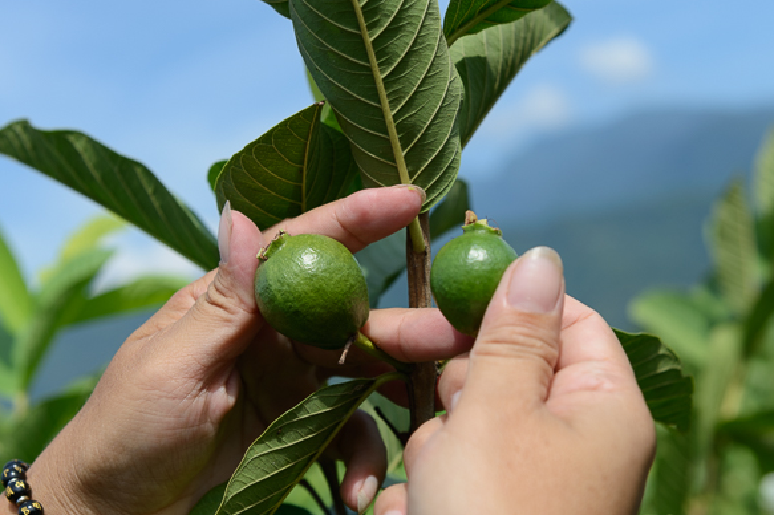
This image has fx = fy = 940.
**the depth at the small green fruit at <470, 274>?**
244 millimeters

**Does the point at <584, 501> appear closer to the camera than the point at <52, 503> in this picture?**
yes

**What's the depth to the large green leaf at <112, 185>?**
324 millimeters

